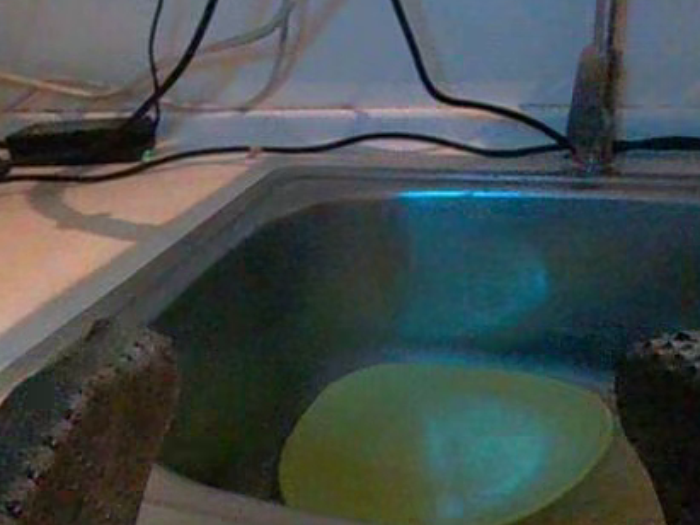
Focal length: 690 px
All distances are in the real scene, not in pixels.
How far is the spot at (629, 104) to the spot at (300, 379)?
around 34.6 centimetres
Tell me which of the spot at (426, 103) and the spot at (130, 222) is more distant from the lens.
the spot at (426, 103)
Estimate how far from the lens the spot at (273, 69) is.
around 62.8 centimetres
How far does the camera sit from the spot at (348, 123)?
around 62.4 centimetres
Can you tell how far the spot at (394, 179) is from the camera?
around 55.4 centimetres
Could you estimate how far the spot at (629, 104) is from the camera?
around 56.0 centimetres
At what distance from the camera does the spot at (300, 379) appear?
around 53.4 centimetres
